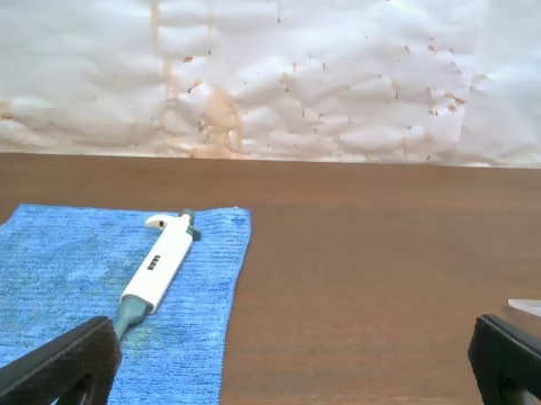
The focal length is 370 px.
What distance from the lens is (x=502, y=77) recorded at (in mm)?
542

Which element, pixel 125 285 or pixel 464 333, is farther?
pixel 125 285

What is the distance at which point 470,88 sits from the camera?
1.808ft

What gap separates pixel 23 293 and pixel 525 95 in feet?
2.320

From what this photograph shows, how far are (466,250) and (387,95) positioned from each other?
27.6cm

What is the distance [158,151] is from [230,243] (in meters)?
0.292

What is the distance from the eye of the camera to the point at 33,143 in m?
0.630

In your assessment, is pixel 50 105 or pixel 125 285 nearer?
pixel 125 285

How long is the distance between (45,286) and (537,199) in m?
0.620

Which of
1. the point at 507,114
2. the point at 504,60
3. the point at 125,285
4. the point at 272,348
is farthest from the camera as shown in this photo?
the point at 507,114

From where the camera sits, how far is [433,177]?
567mm

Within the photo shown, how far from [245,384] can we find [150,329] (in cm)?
9.4

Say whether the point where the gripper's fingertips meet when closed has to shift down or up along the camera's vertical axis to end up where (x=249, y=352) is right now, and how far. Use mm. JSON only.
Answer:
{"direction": "down", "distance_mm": 83}

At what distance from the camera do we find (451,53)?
53.2 centimetres

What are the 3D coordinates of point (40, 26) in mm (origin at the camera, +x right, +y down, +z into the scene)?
(-335, -257, 543)

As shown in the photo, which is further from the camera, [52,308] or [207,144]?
[207,144]

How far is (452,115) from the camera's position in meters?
0.570

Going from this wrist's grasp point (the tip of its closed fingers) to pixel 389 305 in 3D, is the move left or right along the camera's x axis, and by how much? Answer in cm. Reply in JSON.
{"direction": "right", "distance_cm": 10.6}

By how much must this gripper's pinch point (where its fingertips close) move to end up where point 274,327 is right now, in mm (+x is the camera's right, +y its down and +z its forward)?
(-1, 71, 215)

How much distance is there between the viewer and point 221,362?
0.278 m

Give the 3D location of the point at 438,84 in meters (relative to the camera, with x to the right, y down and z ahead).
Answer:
(0.260, -0.182, 0.552)

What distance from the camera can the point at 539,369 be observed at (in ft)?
0.216

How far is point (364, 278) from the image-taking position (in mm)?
364

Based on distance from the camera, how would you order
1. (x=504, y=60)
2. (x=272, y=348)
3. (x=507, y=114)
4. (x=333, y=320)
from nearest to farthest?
(x=272, y=348) < (x=333, y=320) < (x=504, y=60) < (x=507, y=114)

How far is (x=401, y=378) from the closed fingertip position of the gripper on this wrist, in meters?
0.219

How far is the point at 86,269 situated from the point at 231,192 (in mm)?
213

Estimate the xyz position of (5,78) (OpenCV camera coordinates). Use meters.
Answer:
(-0.412, -0.193, 0.581)
